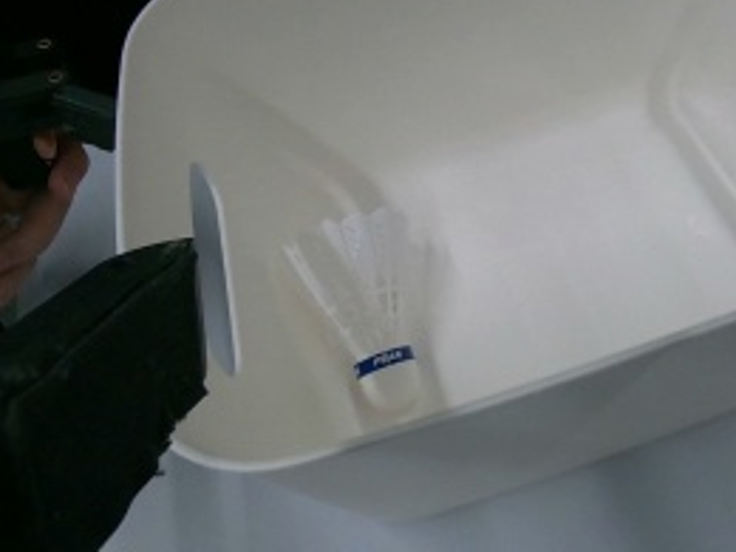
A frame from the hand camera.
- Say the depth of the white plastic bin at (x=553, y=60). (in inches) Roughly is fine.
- 12in
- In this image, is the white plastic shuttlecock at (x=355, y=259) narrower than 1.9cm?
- No
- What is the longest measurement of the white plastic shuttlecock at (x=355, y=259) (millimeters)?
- 91mm
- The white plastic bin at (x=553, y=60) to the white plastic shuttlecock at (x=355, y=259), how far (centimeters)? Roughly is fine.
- 14cm
